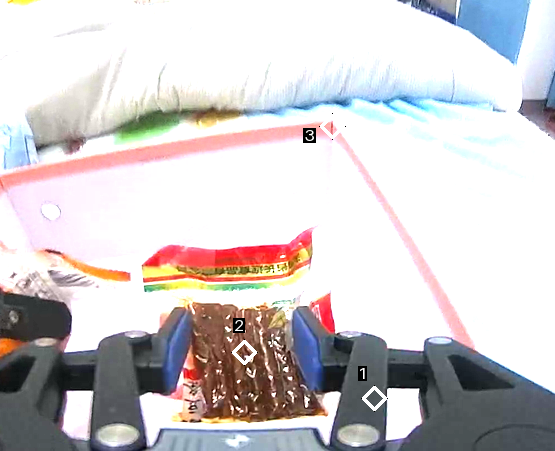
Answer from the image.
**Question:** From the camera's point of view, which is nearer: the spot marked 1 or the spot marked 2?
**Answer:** spot marked 1

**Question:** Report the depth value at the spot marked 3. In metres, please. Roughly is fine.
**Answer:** 0.34

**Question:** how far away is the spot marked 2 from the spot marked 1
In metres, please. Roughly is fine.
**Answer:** 0.07

